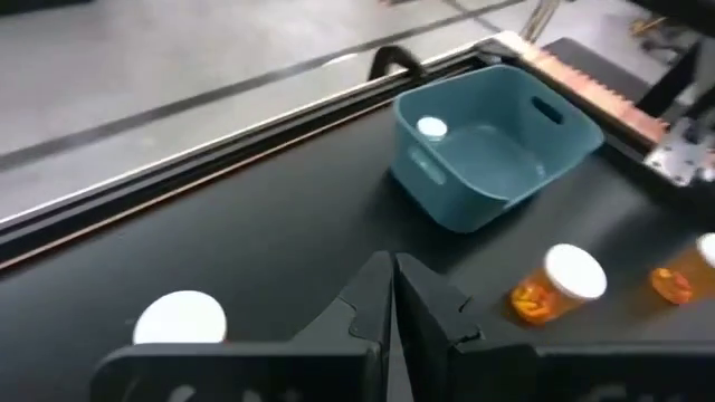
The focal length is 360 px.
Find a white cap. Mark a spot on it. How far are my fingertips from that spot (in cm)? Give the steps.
Where the fingertips would meet: pixel (394, 267), depth ≈ 11.0 cm
White cap: pixel (182, 318), depth ≈ 20.2 cm
Ahead = object depth - fingertip depth = 20.2 - 11.0 = 9.2 cm
Right of the fingertips ≈ -11.0 cm
Down from the fingertips ≈ 4.5 cm
Total distance = sqrt(ahead^2 + right^2 + down^2) = sqrt(9.2^2 + (-11.0)^2 + 4.5^2) = 15.0 cm
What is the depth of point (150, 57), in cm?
173.5
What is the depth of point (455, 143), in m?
0.43
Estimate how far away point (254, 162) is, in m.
0.36
